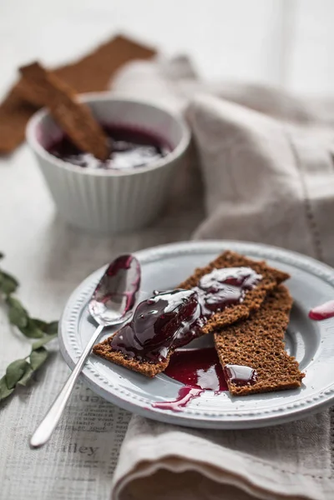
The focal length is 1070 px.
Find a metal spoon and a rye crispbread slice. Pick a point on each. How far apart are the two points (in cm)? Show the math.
Metal spoon: at (105, 315), depth ≈ 55.3 cm
Rye crispbread slice: at (216, 319), depth ≈ 54.6 cm
Offset in the image plane ≈ 5.7 cm
Depth offset = 55.3 - 54.6 = 0.7 cm
Straight-line distance = √(offset in the image plane² + depth offset²) = √(5.7² + 0.7²) = 5.7 cm
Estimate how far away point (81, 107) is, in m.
0.69
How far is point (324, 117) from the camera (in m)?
0.73
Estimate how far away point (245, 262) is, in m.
0.58
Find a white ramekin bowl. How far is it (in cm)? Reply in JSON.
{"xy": [110, 186], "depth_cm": 64.9}
